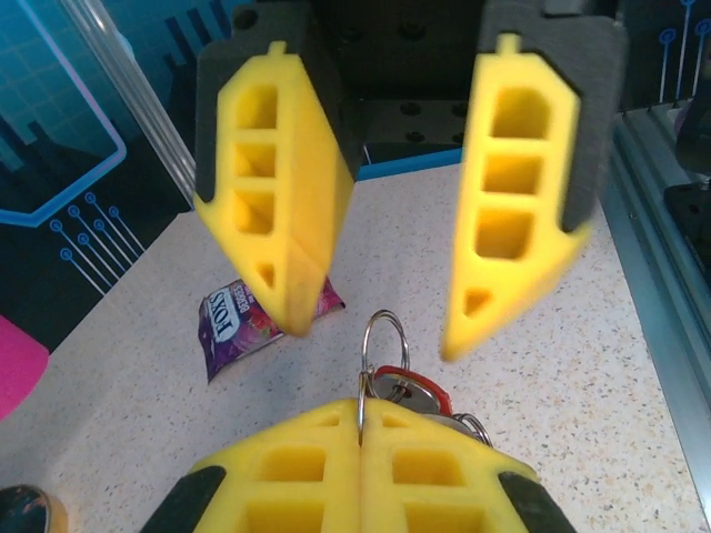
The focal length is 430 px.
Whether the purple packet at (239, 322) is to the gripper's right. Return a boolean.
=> False
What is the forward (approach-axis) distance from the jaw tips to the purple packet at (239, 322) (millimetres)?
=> 314 millimetres.
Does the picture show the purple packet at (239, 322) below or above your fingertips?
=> Above.
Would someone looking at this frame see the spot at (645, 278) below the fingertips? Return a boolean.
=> False.
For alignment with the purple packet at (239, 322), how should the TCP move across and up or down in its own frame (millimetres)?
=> Left by 131 millimetres, down by 191 millimetres.
